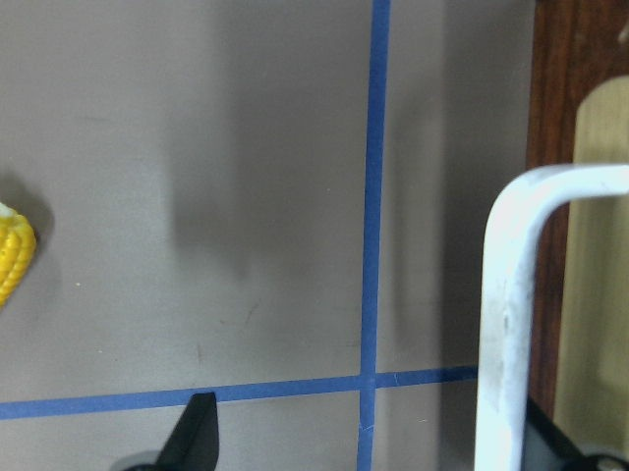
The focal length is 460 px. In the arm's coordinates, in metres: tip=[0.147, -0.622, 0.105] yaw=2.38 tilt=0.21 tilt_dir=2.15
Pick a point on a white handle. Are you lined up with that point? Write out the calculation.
White handle: pixel (511, 294)
Spot straight below the gripper: (302, 307)
Error right in the picture ≈ 0.043 m
Error up in the picture ≈ 0.042 m
Picture right, in the arm's axes = (cos(yaw), sin(yaw)) = (cos(2.38), sin(2.38)) = (-0.724, 0.690)
Picture up, in the arm's axes = (-sin(yaw), cos(yaw)) = (-0.690, -0.724)
Move = error right × picture right + error up × picture up = 0.043 × (-0.724, 0.690) + 0.042 × (-0.690, -0.724) = (-0.060, -0.001) m
New position = tip + move = (0.147, -0.622) + (-0.060, -0.001) = (0.087, -0.623) m
Length of the move = √((-0.060)² + (-0.001)²) = 0.060 m
Lined up (within 0.02 m)? 0.060 ≥ 0.02, so no
